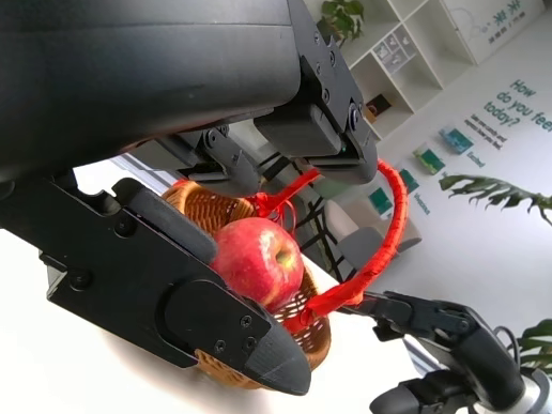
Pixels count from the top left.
What's the depth of the point at 440,56 in this frame? Answer in m. Just the number. Answer: 3.81
Range to the point at 111,174? Answer in m. Just the number. Answer: 0.44
camera to the point at 246,391 distance pls
Answer in m. Just the number. Answer: 0.36
How distant is the point at 546,177 from the point at 480,110? Answer in m. Just the number. Answer: 0.92
5 m — is the point at 546,177 closer than that to the camera? Answer: yep
Taking 2 m as the threshold, is the point at 480,110 beyond it from the camera? Answer: yep
Camera-to-point at 434,86 range? Answer in m. Just the number. Answer: 3.87
Check whether the distance from the camera to the point at 469,61 is below 3 m. Answer: nope
